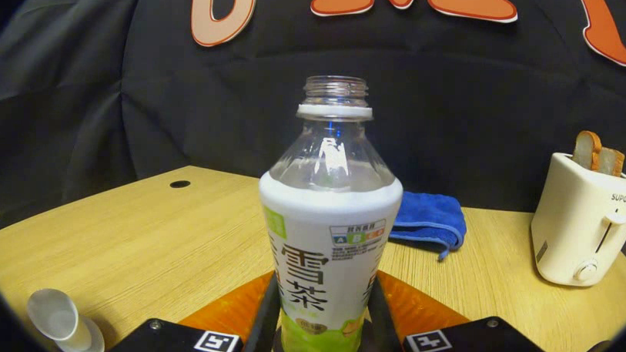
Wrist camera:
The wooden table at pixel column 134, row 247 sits 309 mm from the camera.
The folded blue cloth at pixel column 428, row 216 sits 304 mm from the camera.
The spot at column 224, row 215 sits 437 mm from the camera.
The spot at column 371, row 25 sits 333 mm from the camera.
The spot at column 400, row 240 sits 329 mm from the camera.
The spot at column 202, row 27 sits 501 mm from the camera.
